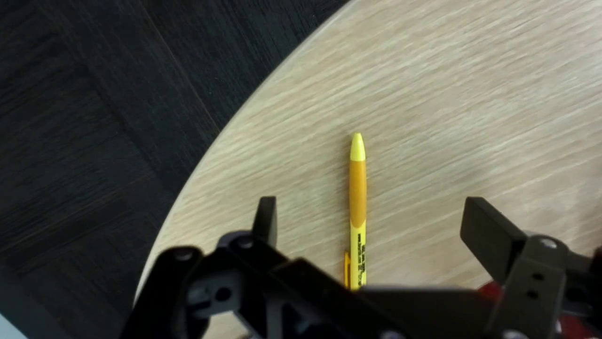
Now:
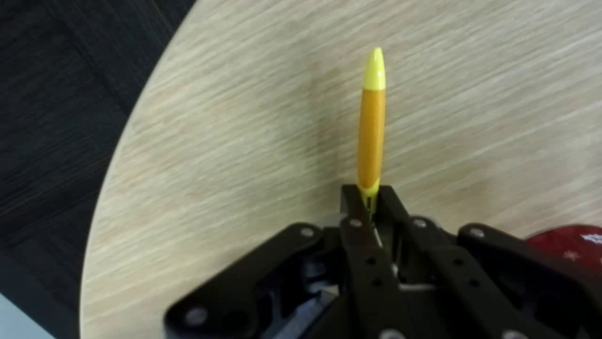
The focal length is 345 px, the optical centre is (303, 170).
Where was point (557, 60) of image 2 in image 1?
[497, 153]
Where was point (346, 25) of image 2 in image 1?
[342, 129]
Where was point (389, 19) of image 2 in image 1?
[373, 125]
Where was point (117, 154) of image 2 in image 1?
[169, 219]
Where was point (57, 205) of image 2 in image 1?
[69, 235]
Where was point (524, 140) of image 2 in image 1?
hidden
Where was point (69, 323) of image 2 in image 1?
out of view
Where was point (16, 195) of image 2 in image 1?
[30, 225]
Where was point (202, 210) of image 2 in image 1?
hidden
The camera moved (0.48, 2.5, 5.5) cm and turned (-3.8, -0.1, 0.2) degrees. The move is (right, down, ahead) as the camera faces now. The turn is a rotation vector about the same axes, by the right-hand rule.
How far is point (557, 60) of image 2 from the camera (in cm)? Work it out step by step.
In image 1: (497, 153)
Lens distortion: small
Corrected for the turn = (497, 153) rotated by (3.8, 0.1, -0.2) degrees = (499, 129)
Shift in y = 129 − 60 = 69 px
Pixels from centre = 129 − 170 = -41 px
Depth = (focal length × move down − pixels from centre × move ahead) ÷ shift = (345 × 2.5 − (-41) × 5.5) ÷ 69 = (862.5 − (-225.5)) ÷ 69 = 1088 ÷ 69 = 15.8 cm
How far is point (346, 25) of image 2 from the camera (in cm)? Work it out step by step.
In image 1: (342, 129)
Lens distortion: small
Corrected for the turn = (342, 129) rotated by (3.8, 0.1, -0.2) degrees = (343, 105)
Shift in y = 105 − 25 = 80 px
Pixels from centre = 105 − 170 = -65 px
Depth = (focal length × move down − pixels from centre × move ahead) ÷ shift = (345 × 2.5 − (-65) × 5.5) ÷ 80 = (862.5 − (-357.5)) ÷ 80 = 1220 ÷ 80 = 15.2 cm
